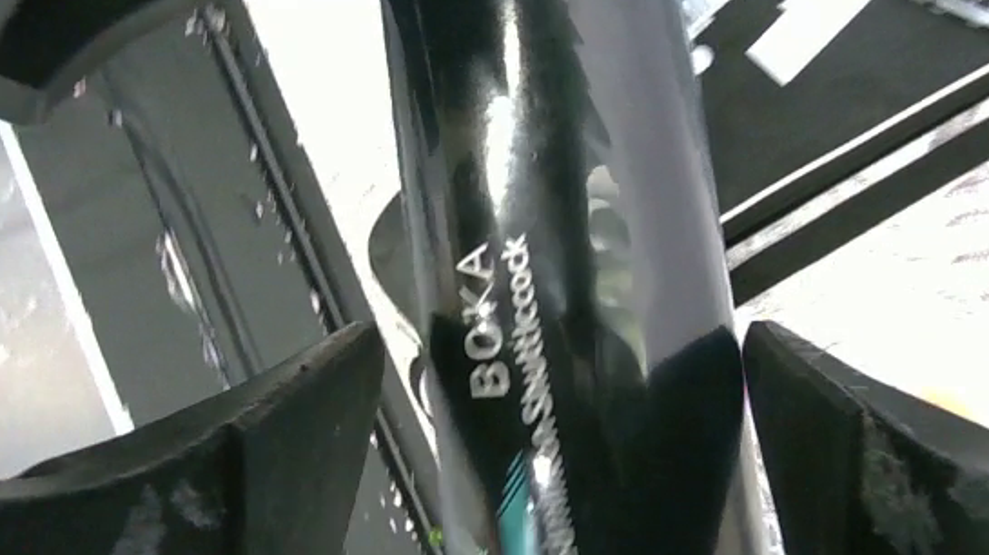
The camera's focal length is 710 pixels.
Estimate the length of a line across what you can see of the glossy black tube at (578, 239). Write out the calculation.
True size ≈ 5.8 cm
Opposite edges: (415, 262), (717, 221)
Apparent size = √((717 - 415)² + (262 - 221)²) = 305 px
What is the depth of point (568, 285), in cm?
12.0
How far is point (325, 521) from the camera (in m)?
0.12
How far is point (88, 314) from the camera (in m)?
0.38
